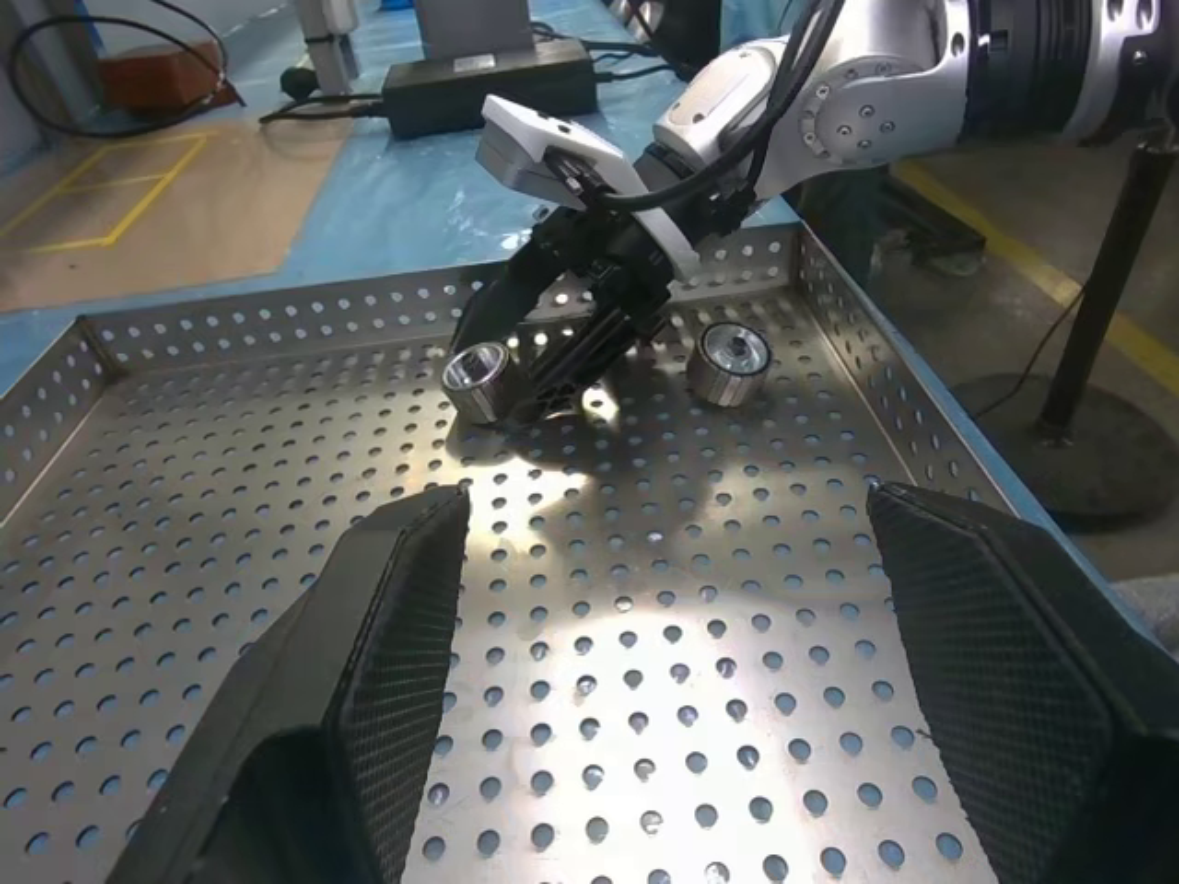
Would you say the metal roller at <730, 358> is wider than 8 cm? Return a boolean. false
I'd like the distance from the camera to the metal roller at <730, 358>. I'd estimate 32.1 cm.
